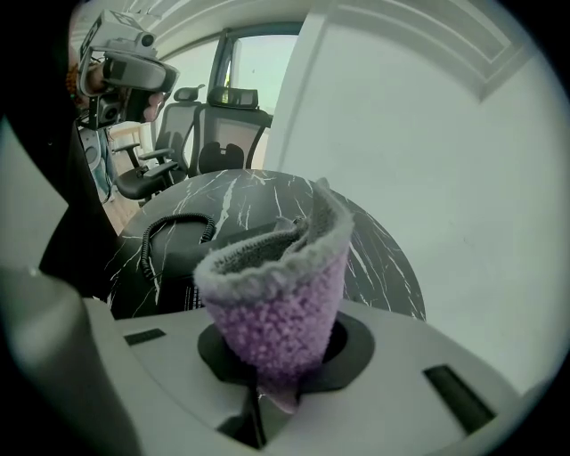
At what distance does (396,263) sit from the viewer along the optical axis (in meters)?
0.330

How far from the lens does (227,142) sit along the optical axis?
2.560 feet

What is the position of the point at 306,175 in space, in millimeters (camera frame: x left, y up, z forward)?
(-112, 331, 809)

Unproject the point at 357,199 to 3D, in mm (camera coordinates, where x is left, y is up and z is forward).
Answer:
(-407, 170, 740)

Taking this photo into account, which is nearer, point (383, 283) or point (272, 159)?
point (383, 283)

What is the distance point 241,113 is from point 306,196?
0.797 metres

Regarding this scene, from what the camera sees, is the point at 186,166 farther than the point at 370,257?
Yes

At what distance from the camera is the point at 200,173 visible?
82.2 centimetres

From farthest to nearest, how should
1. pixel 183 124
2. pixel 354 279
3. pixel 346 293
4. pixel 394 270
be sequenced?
pixel 183 124
pixel 394 270
pixel 354 279
pixel 346 293

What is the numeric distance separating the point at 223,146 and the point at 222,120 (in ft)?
0.602

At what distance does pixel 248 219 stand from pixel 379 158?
0.721m

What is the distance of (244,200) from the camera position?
1.177 feet

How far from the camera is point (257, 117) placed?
2.453ft

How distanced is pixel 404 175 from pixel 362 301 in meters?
0.715

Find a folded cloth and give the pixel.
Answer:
[277,302]

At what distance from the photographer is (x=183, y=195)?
12.04 inches

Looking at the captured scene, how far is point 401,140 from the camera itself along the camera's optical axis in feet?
1.579

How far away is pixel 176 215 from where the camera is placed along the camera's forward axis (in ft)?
0.794
